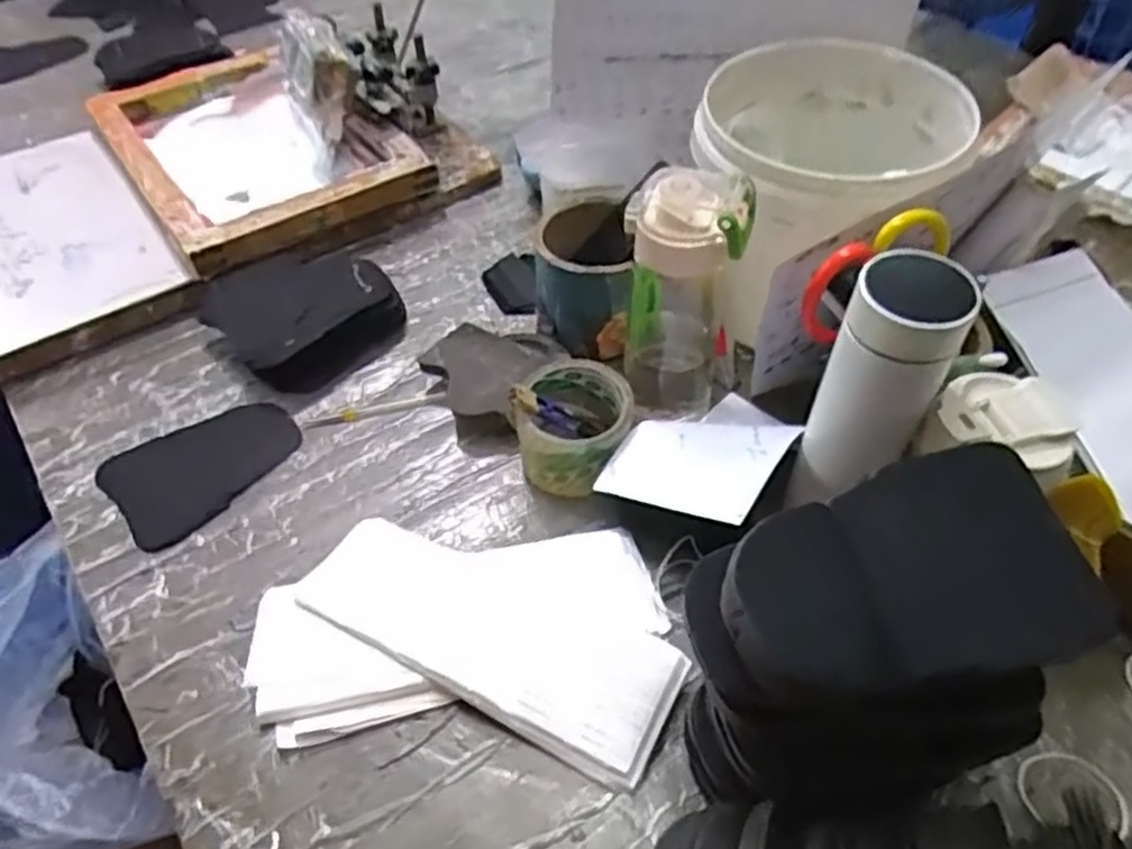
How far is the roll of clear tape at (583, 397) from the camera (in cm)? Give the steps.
Endpoints: (567, 355), (567, 498)
Real size ≈ 11.1 cm
Apparent size = 498 - 355 = 143 px
Focal length ≈ 790 px
Distance = focal length * real size / apparent size = 790 * 11.1 / 143 = 61.3 cm
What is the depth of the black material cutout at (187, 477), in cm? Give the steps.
Endpoints: (123, 516), (283, 408)
Real size ≈ 15.8 cm
Apparent size = sqrt((283 - 123)^2 + (516 - 408)^2) = 193 px
Distance = focal length * real size / apparent size = 790 * 15.8 / 193 = 64.7 cm
